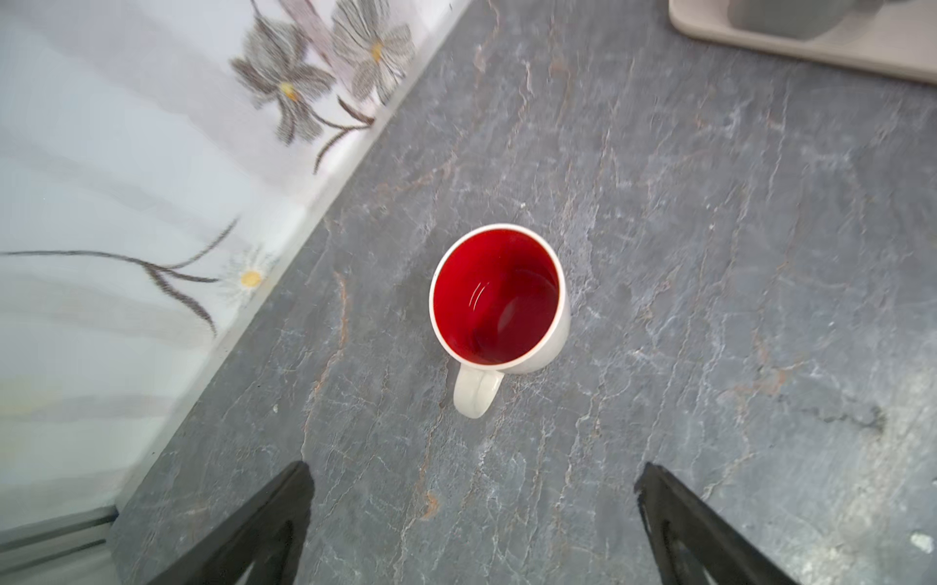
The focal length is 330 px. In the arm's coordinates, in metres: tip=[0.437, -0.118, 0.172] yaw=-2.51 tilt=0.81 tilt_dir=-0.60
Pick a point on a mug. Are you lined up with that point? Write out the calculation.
Mug: pixel (499, 299)
Where the gripper would land if lowered vertically: (548, 425)
Error right in the picture ≈ -0.034 m
Error up in the picture ≈ 0.093 m
Picture right, in the arm's axes = (cos(yaw), sin(yaw)) = (cos(-2.51), sin(-2.51)) = (-0.807, -0.590)
Picture up, in the arm's axes = (-sin(yaw), cos(yaw)) = (0.590, -0.807)
Move = error right × picture right + error up × picture up = -0.034 × (-0.807, -0.590) + 0.093 × (0.590, -0.807) = (0.082, -0.055) m
Goal = tip + move = (0.437, -0.118) + (0.082, -0.055) = (0.519, -0.173) m
Distance to move = √(0.082² + (-0.055)²) = 0.099 m
Lined up (within 0.02 m)? 0.099 ≥ 0.02, so no
